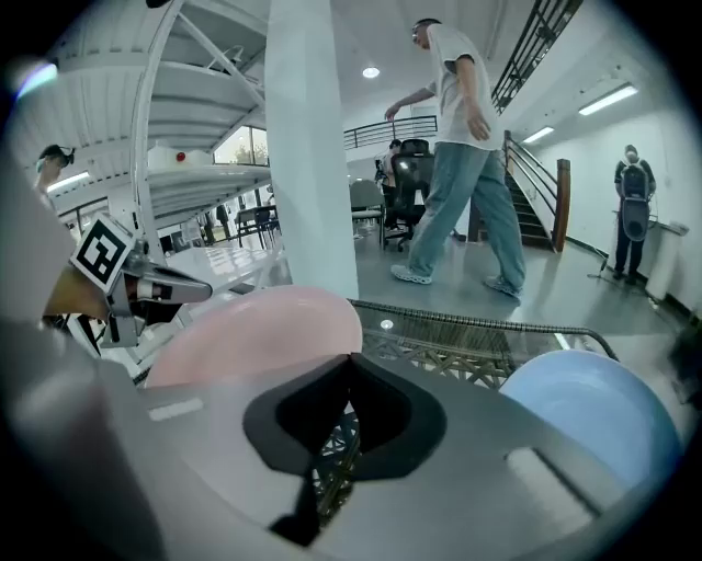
Prompt: Along the viewing direction, how far away is the spot at (383, 339)? No need to be exact. Say it as you would aloud.
Response: two hundred twelve millimetres

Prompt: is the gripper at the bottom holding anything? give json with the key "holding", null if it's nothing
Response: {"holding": null}

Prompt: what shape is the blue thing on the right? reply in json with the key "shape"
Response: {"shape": "round"}

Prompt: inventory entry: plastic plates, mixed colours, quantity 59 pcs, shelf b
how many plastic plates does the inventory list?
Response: 59 pcs

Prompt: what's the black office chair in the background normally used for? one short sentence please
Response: it's used for sitting on, usually at a desk.

Prompt: Has the pink plate at (258, 328) got more than 74 millimetres of space between it and the camera? Reply YES or NO.
Response: YES

Prompt: How much extra distance from the camera does the spot at (383, 221) have compared with the spot at (339, 122)? No need to be exact. Say it as you would aloud.
Response: one thousand three hundred twenty-five millimetres

